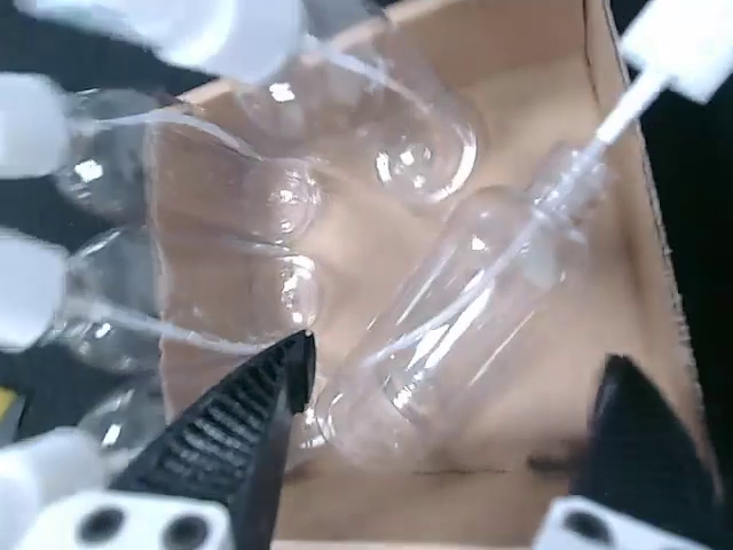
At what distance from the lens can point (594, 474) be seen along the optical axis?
8.3cm

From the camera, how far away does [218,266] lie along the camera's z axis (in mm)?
204

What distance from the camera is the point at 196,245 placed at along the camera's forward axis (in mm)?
195

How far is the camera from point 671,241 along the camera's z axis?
0.164m

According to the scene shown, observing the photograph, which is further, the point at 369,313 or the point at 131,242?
the point at 369,313

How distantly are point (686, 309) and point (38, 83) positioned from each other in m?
0.196

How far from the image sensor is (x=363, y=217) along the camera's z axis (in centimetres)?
20.9

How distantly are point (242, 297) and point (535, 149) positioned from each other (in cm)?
12.6

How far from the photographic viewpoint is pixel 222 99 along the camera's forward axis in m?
0.190

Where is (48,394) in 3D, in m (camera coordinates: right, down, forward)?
(-0.180, 0.073, 0.303)

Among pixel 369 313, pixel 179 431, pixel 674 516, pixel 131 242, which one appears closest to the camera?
pixel 674 516

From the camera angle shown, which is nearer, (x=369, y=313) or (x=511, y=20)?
(x=511, y=20)

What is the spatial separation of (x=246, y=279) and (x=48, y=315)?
0.101 m

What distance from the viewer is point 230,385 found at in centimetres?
10.8

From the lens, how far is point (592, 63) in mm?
163

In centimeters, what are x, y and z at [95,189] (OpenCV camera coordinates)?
(-7.7, -2.3, 15.3)

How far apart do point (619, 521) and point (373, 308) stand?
0.140 m

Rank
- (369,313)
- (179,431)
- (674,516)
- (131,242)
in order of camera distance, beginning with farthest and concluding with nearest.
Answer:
(369,313) → (131,242) → (179,431) → (674,516)

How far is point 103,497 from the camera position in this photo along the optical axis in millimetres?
78

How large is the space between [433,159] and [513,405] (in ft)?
0.305

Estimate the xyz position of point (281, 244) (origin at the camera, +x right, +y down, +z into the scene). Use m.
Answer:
(-0.034, -0.011, 0.225)

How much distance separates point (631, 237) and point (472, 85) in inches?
3.04

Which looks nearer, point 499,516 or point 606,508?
point 606,508
